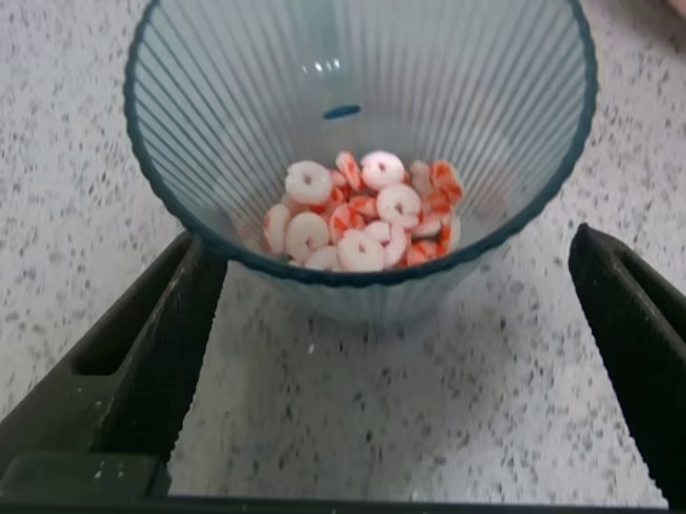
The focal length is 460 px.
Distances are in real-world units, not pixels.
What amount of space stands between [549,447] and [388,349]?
2.60 inches

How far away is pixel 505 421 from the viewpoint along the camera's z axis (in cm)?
16.3

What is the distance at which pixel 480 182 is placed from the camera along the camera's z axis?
0.486ft

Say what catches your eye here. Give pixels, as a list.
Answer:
- cup (359, 143)

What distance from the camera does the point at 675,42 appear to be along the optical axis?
0.20 m

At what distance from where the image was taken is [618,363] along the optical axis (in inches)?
3.87

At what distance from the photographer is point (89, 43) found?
229mm

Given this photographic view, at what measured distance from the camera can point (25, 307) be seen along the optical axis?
190 millimetres

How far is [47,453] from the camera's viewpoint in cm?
6.2

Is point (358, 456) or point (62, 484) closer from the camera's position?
point (62, 484)

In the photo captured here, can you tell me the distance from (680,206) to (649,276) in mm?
115

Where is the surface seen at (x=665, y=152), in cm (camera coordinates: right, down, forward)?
(13.6, -4.4, 18.9)

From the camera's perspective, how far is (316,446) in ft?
0.55

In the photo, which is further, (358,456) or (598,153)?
(598,153)

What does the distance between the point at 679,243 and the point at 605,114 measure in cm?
6.3

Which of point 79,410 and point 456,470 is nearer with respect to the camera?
point 79,410

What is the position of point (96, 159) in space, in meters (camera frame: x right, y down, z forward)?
(-0.110, -0.044, 0.209)

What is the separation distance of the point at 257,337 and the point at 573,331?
12.0cm
